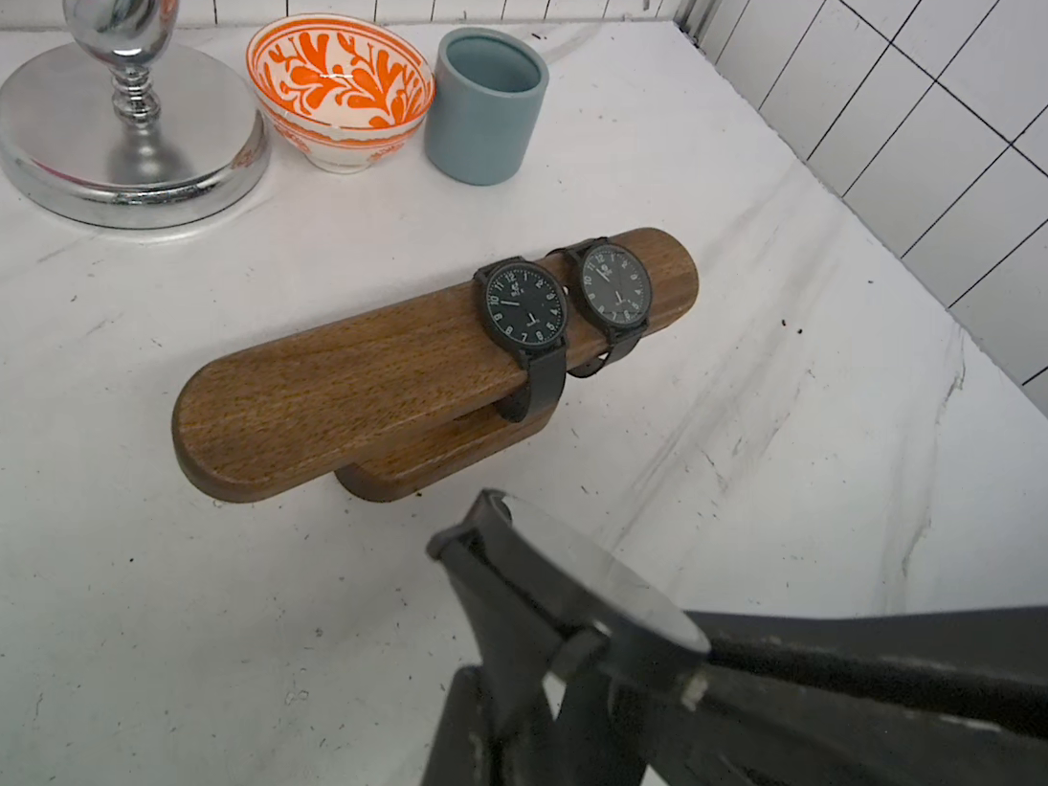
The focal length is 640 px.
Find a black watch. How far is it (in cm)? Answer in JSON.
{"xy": [521, 290], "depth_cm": 27.8}
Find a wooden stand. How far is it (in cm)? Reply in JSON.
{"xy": [361, 397], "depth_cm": 24.3}
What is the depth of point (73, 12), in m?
0.325
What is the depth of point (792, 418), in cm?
40.4
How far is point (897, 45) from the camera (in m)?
0.581
